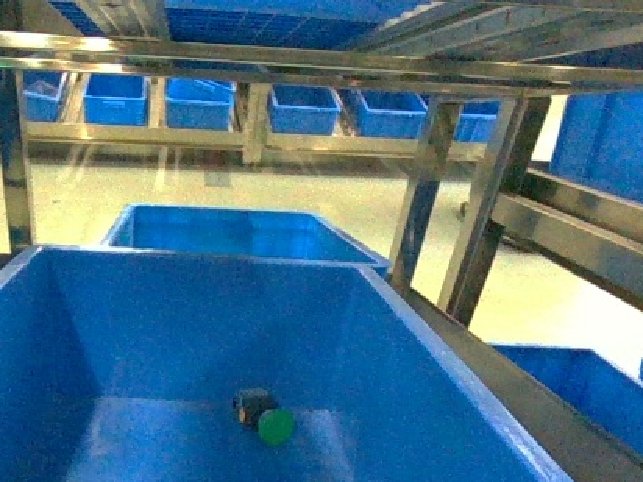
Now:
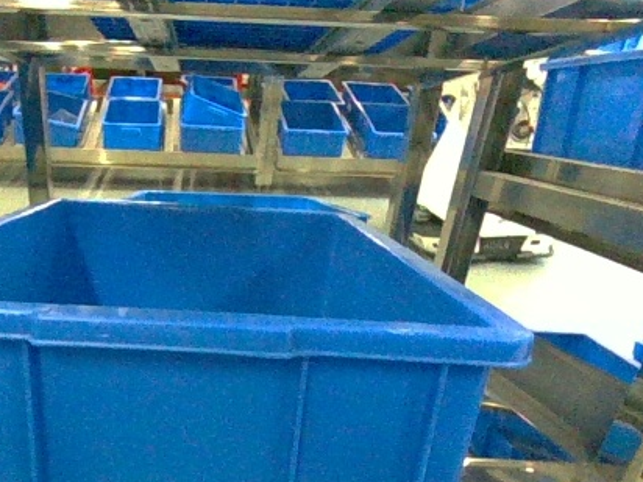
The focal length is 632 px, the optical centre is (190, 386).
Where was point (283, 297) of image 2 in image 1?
[291, 355]
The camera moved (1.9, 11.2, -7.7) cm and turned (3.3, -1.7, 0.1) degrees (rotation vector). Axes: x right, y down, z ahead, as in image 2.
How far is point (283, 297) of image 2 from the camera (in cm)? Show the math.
Same point in image 1: (291, 355)
Lens distortion: small
With the camera's turn undone = (291, 355) rotated by (-3.3, 1.7, -0.1) degrees = (310, 391)
Disparity in y = 391 − 297 = 94 px
Pixels from centre = 391 − 386 = 5 px
Depth = (focal length × move down − pixels from centre × move ahead) ÷ disparity = (632 × 11.2 − 5 × (-7.7)) ÷ 94 = (7078.4 − (-38.5)) ÷ 94 = 7116.9 ÷ 94 = 75.7 cm
